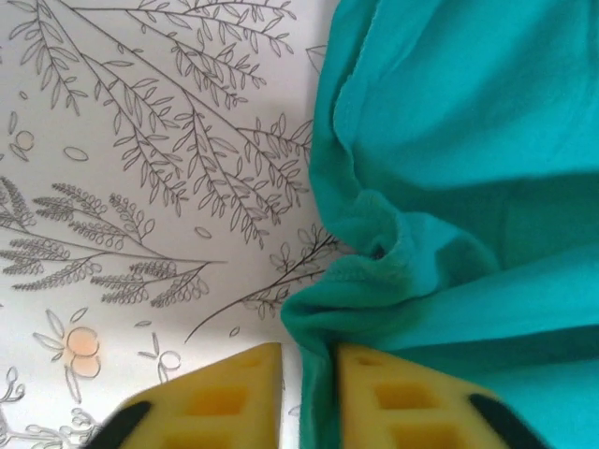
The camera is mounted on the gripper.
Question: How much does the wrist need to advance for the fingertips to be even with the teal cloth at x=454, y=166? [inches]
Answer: ~1.4in.

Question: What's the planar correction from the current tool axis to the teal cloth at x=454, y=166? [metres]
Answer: 0.043m to the right / 0.041m up.

